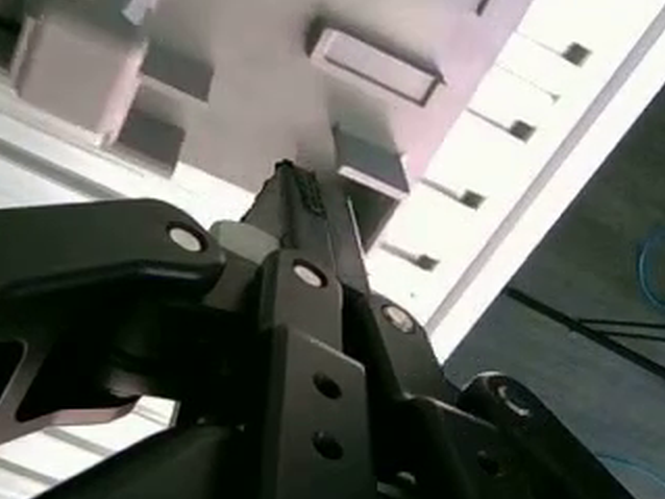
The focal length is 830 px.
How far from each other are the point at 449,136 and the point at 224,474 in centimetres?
31.5

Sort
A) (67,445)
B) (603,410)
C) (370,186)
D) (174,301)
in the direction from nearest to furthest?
(174,301)
(370,186)
(67,445)
(603,410)

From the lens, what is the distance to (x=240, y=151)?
37.6 centimetres

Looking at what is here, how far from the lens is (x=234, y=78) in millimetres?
359

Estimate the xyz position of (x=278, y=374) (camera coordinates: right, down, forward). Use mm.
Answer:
(-6, 14, 93)

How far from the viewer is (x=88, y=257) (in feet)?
0.332

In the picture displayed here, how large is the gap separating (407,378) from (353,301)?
0.021 m

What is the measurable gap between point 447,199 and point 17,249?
321 millimetres

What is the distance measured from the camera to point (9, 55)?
0.319 meters

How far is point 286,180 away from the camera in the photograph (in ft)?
0.526

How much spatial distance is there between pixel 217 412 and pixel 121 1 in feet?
0.537

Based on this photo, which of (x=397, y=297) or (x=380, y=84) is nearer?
(x=380, y=84)

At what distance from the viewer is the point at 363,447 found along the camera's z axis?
89 mm

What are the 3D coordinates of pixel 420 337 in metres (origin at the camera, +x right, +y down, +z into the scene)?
(0.013, 0.013, 0.129)

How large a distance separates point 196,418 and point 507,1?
28.2cm

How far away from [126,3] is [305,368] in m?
0.173

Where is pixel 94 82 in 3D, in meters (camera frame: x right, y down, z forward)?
(-0.063, -0.045, 0.216)

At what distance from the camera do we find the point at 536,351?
147.4 centimetres

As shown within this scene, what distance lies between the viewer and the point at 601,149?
39.4 centimetres

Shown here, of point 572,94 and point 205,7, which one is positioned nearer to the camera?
point 205,7

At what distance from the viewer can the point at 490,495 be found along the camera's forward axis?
0.091m

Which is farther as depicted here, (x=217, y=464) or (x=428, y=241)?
(x=428, y=241)

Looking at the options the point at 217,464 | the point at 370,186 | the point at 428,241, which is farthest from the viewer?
the point at 428,241
